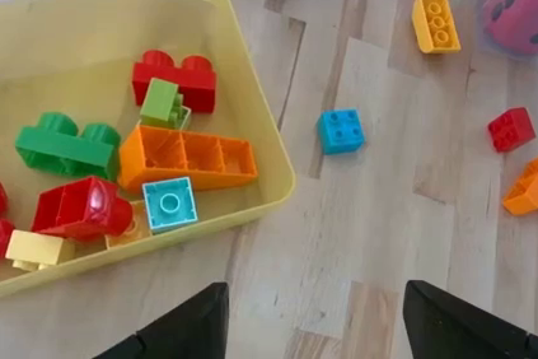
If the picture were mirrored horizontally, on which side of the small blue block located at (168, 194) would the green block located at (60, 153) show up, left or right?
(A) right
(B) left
A
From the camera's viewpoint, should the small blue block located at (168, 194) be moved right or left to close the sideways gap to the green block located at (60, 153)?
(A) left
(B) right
A
